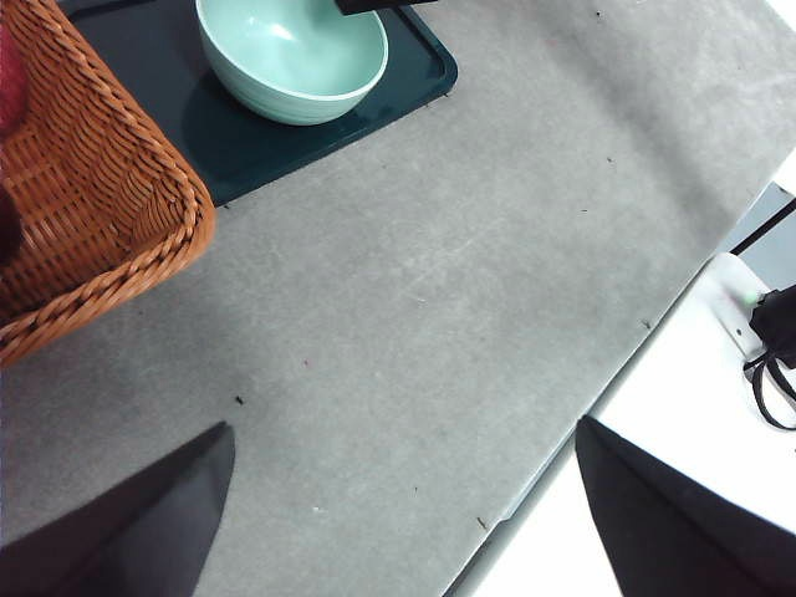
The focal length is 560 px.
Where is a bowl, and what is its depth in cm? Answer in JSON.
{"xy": [300, 62], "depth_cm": 41.6}
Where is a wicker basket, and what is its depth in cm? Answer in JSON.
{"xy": [117, 212], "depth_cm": 30.4}
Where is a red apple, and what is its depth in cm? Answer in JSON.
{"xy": [13, 69], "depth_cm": 26.6}
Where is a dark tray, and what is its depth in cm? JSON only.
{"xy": [147, 42], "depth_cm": 37.4}
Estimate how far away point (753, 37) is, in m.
0.725
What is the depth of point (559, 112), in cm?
51.5
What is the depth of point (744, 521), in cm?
7.9
